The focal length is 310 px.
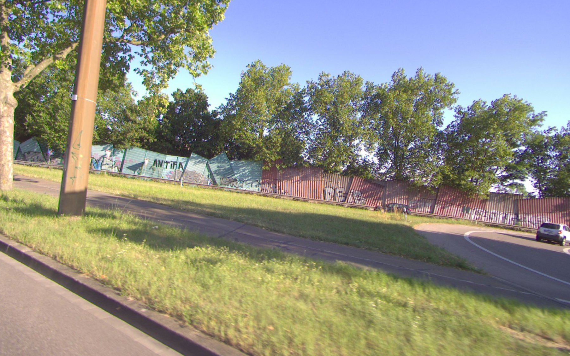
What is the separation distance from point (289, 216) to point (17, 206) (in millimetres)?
11122

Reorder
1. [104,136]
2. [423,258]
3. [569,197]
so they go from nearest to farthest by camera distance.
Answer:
1. [423,258]
2. [569,197]
3. [104,136]

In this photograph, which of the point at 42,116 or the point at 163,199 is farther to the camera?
the point at 42,116

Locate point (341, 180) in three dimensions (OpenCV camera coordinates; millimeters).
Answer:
(7928, 375, 43448)

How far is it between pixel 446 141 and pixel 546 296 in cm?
3813

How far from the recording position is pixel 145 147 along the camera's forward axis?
157 ft

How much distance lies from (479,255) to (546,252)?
8731 mm

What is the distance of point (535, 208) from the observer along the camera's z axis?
134 ft

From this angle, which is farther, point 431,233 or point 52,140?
point 52,140

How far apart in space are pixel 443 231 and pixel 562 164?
3232 centimetres

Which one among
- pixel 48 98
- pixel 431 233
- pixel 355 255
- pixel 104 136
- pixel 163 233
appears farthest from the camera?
pixel 104 136

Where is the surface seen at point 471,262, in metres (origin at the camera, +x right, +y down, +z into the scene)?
(6.41, 2.78, 10.50)

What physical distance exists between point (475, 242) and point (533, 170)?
36.1 m

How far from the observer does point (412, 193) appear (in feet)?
139

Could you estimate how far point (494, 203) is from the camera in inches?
1632

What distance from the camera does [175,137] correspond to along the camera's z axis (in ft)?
162

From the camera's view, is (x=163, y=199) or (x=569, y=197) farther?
(x=569, y=197)

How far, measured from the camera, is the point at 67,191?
7079 millimetres

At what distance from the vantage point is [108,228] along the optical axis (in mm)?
6534

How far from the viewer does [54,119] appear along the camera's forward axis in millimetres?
44985

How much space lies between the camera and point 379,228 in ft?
53.4

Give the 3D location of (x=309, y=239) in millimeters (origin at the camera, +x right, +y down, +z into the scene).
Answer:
(842, 2038, 10561)

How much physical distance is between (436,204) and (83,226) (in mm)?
43260
